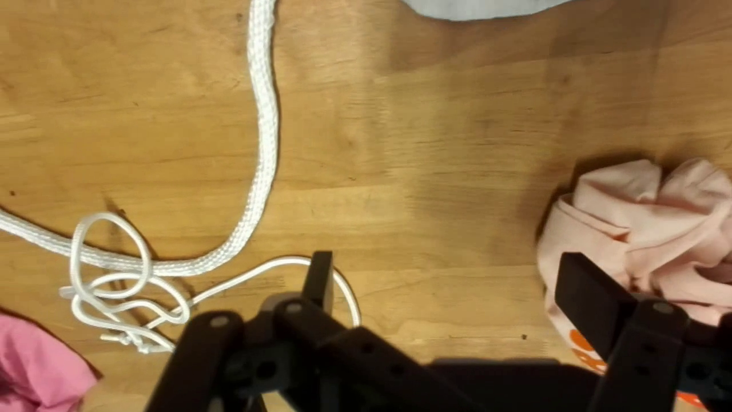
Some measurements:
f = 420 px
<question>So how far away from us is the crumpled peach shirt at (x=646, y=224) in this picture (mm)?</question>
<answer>258 mm</answer>
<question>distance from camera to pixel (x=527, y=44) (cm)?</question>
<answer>25.1 cm</answer>
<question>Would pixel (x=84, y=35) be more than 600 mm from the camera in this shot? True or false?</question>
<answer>False</answer>
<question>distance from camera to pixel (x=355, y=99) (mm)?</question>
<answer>277 mm</answer>
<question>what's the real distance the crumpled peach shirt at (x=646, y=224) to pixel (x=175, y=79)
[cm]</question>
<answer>31.7 cm</answer>
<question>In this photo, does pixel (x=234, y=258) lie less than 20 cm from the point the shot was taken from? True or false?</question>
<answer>False</answer>
